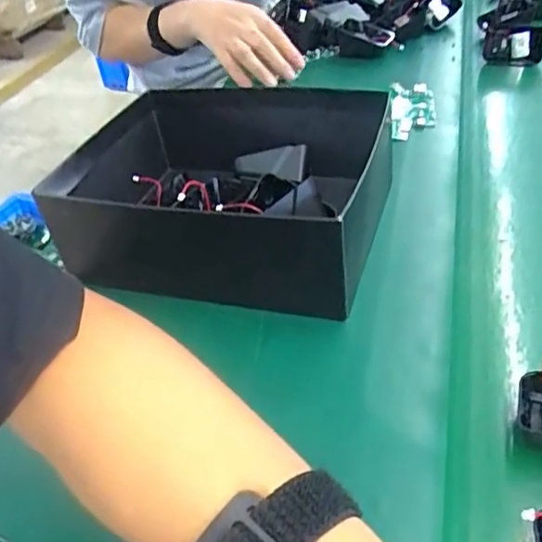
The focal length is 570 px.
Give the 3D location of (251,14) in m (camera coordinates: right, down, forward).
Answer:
(-0.023, -0.304, 0.675)

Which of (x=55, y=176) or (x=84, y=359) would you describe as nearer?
(x=84, y=359)

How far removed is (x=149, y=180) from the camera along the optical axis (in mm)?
491

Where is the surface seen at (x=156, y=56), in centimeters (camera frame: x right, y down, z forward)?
(-16.1, -30.1, 79.9)

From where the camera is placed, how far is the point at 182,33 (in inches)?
29.00

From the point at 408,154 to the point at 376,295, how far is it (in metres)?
0.215

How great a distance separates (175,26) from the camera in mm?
737

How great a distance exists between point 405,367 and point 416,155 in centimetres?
27.2

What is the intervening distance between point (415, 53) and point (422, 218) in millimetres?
371

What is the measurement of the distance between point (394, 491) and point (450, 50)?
0.630 metres

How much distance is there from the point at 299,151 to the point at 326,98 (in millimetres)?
50

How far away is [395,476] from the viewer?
0.308m

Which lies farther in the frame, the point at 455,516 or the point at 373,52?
the point at 373,52

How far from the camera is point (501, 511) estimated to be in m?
0.288

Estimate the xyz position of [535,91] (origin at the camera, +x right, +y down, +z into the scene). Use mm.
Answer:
(319, -216, 687)

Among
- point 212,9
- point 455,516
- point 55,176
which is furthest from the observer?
point 212,9

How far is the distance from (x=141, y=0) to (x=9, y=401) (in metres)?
0.719

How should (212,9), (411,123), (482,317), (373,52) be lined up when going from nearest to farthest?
(482,317) < (411,123) < (212,9) < (373,52)

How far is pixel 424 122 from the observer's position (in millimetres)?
594

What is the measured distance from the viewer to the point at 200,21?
699mm

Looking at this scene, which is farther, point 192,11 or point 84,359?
point 192,11

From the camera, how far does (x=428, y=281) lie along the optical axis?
1.335ft

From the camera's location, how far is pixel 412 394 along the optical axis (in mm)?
347
